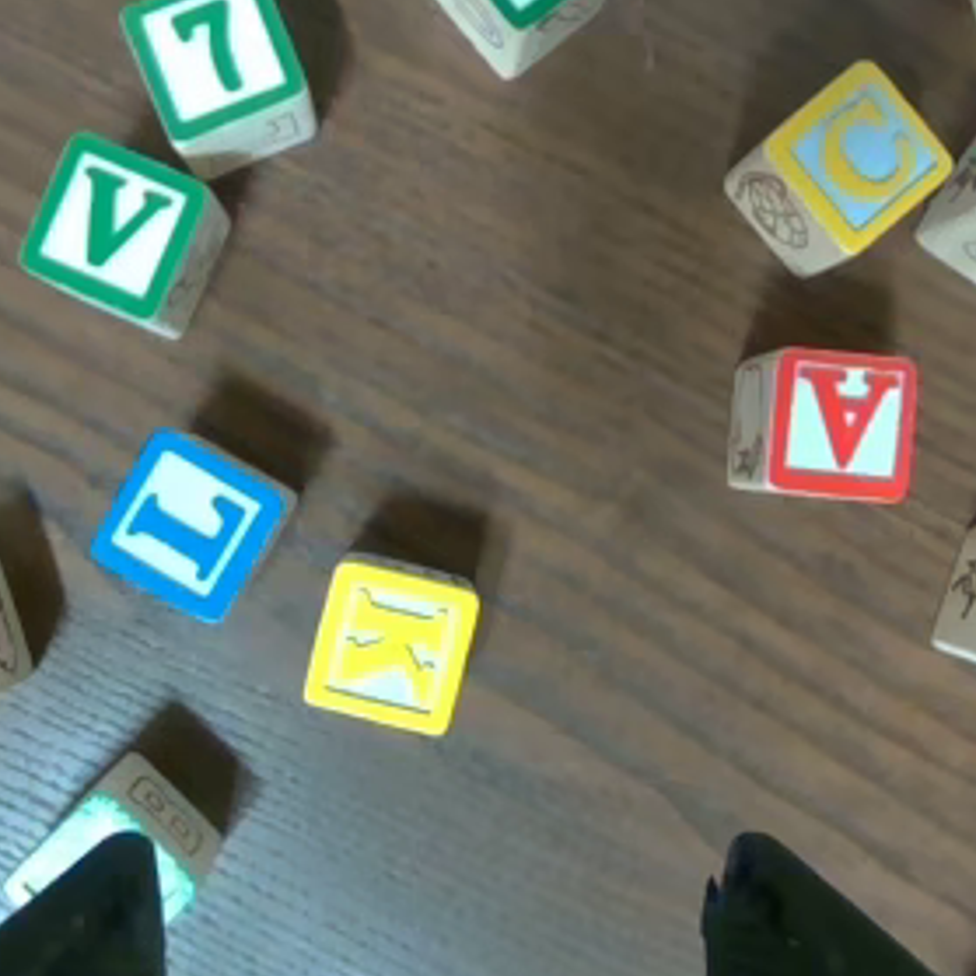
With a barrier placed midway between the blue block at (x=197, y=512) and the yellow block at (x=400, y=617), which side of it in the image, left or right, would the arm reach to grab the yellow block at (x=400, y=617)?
Right.
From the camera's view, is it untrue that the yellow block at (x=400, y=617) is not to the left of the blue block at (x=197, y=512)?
No.
